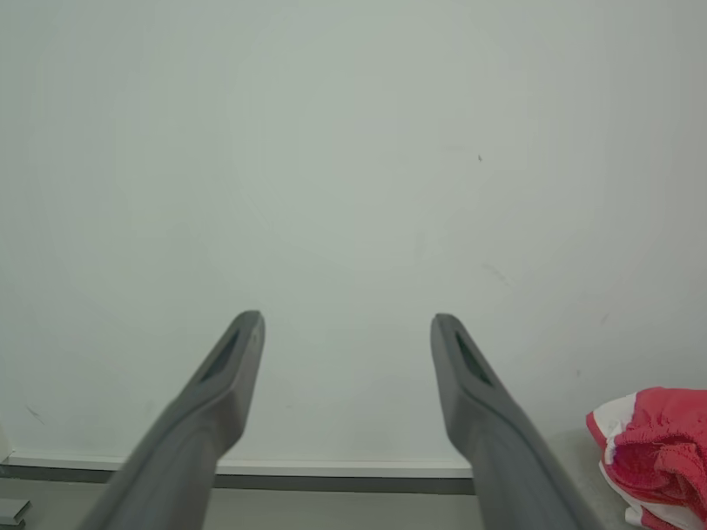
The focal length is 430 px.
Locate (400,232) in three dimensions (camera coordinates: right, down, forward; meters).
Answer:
(0.065, -0.046, 0.618)

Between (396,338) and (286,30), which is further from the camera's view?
(396,338)

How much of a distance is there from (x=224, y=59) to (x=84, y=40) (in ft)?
0.651

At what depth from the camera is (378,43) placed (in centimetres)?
54.5

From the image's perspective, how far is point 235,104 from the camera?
0.592 meters

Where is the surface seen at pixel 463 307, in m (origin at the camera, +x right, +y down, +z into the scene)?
(0.164, 0.064, 0.640)

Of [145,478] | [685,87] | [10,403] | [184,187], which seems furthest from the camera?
[10,403]

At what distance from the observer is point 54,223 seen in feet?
2.256

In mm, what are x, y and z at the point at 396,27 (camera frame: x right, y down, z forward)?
(51, -286, 535)

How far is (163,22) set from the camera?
0.569 m

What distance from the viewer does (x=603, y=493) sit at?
1.138ft

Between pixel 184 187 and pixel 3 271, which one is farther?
pixel 3 271

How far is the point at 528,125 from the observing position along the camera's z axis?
550mm

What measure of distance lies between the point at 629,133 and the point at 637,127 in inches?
0.46

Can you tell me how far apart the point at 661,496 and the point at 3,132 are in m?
0.919

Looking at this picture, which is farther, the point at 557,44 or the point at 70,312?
the point at 70,312

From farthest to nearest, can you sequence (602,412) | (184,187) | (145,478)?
1. (184,187)
2. (602,412)
3. (145,478)

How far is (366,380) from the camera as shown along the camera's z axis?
70.5 centimetres

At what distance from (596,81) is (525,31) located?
10.5cm

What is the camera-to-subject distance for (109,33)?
58.2 centimetres

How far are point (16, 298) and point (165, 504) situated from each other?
0.895 metres

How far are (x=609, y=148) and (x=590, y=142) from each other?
0.080 ft

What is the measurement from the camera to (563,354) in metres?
0.643
